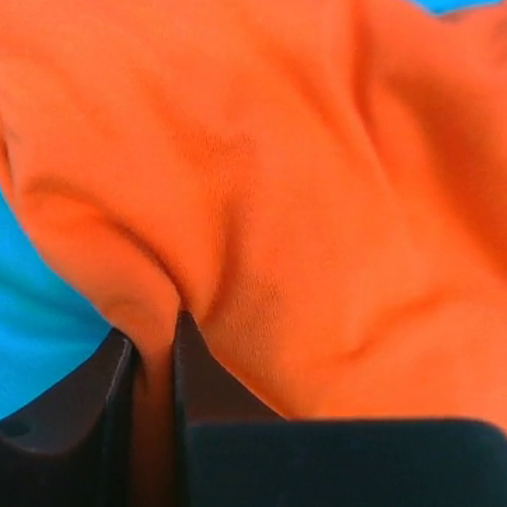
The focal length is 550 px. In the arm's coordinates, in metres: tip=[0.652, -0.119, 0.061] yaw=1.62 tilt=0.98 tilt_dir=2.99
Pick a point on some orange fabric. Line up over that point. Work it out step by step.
Orange fabric: at (369, 185)
Spot straight below the gripper: (155, 323)
Gap right in the picture ≈ 0.074 m
Gap up in the picture ≈ 0.043 m
Picture right, in the arm's axes = (cos(yaw), sin(yaw)) = (cos(1.62), sin(1.62)) = (-0.049, 0.999)
Picture up, in the arm's axes = (-sin(yaw), cos(yaw)) = (-0.999, -0.049)
Move = gap right × picture right + gap up × picture up = 0.074 × (-0.049, 0.999) + 0.043 × (-0.999, -0.049) = (-0.047, 0.072) m
Target = tip + move = (0.652, -0.119) + (-0.047, 0.072) = (0.605, -0.047) m
Distance to move = √((-0.047)² + 0.072²) = 0.086 m
Lined up already (within 0.02 m)? 0.086 ≥ 0.02, so no
